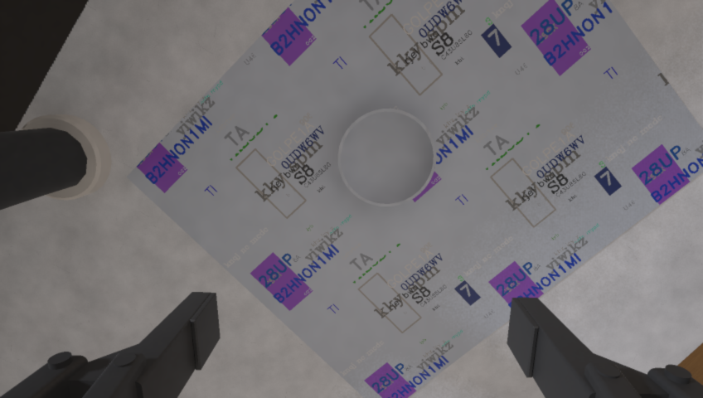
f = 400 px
The 3D distance between the spot at (41, 22) and the spot at (574, 242) comes to 0.81 m.
Between the spot at (41, 22) and the spot at (574, 242), the lens is nearest to the spot at (574, 242).
Seen from the camera, the spot at (278, 358) lies at a depth of 0.49 m.
The camera is separated from the spot at (613, 315) by 0.48 m.
